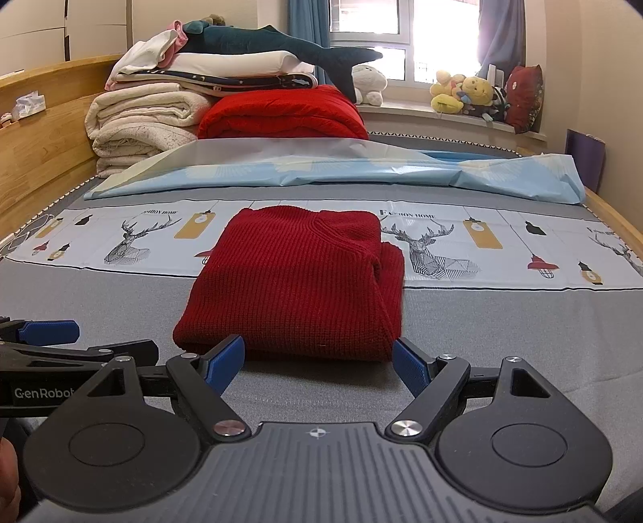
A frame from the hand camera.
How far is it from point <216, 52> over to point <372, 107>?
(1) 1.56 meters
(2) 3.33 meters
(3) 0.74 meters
(3) 0.74 meters
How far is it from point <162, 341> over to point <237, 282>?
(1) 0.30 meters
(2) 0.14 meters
(2) 0.14 meters
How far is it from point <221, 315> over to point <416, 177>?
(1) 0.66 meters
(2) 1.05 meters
(1) 0.66 meters
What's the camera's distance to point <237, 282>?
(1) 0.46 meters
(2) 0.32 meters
(2) 0.32 meters
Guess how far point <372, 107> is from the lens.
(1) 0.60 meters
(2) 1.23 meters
(2) 1.23 meters
